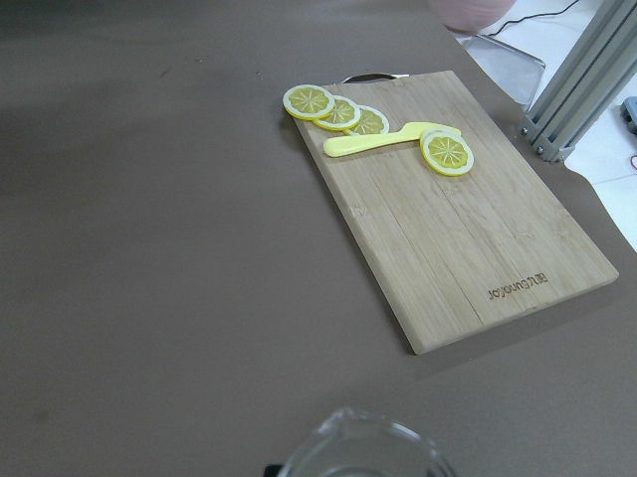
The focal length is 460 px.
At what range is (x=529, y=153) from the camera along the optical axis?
0.558 meters

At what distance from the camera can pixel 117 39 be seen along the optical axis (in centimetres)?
56.0

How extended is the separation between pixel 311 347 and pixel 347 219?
13.4cm

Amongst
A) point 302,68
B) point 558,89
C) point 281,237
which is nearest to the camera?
point 281,237

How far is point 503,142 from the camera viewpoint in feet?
1.782

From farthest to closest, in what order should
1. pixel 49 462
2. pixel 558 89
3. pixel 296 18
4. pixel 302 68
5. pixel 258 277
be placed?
pixel 296 18 > pixel 302 68 > pixel 558 89 > pixel 258 277 > pixel 49 462

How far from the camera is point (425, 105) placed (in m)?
0.558

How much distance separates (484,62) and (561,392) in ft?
2.001

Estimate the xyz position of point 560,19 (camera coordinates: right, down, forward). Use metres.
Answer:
(0.538, -0.486, 1.022)

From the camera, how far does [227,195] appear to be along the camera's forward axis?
0.452m

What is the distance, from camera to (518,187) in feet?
1.654

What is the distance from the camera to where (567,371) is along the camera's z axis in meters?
0.406

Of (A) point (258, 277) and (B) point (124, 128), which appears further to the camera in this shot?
(B) point (124, 128)

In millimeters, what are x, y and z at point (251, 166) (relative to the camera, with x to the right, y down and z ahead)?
(-71, -73, 478)

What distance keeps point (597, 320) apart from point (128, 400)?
42.2 centimetres

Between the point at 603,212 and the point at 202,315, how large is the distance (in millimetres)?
455

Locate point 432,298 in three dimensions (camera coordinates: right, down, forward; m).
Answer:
(0.099, 0.054, 0.403)

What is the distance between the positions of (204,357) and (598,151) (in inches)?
28.61

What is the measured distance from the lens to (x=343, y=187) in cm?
46.1

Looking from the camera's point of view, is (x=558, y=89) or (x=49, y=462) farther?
(x=558, y=89)

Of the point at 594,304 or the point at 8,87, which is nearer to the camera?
the point at 594,304

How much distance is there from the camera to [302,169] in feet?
1.603

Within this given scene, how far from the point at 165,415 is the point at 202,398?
0.027m
